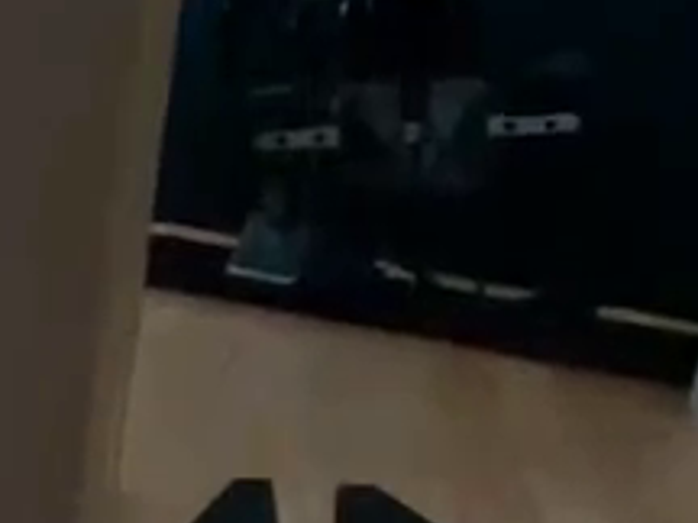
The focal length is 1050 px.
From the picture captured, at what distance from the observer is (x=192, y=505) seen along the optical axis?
0.438 meters

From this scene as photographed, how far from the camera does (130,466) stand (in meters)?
0.456

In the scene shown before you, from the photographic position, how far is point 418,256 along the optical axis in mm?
781

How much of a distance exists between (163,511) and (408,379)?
23.3cm

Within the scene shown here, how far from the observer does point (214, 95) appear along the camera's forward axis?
0.724m

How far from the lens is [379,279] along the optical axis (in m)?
0.753

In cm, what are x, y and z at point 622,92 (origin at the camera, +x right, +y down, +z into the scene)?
(18.4, -11.5, 76.5)

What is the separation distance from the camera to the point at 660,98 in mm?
767

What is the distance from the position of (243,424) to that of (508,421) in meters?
0.159

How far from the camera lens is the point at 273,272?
0.738 m

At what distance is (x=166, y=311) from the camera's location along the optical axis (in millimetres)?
652

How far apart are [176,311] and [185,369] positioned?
9.2cm

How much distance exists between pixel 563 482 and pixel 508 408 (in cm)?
8.5

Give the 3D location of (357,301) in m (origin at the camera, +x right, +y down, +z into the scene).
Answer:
(0.003, 0.028, 0.726)

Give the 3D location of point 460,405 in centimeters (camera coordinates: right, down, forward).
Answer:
(6.2, 8.3, 60.7)

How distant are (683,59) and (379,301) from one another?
26.4cm

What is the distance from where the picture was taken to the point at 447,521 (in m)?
0.475
